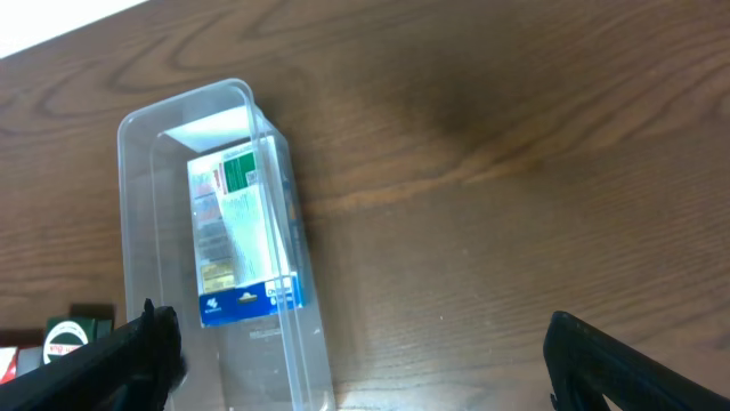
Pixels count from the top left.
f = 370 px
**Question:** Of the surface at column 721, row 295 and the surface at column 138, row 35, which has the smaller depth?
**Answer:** The surface at column 721, row 295.

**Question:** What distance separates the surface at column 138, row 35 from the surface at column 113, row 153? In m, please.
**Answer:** 0.159 m.

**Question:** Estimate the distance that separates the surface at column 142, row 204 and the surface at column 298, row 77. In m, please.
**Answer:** 0.207 m.

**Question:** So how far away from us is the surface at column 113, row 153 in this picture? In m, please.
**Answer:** 0.449 m.

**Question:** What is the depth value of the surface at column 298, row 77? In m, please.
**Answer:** 0.412 m.

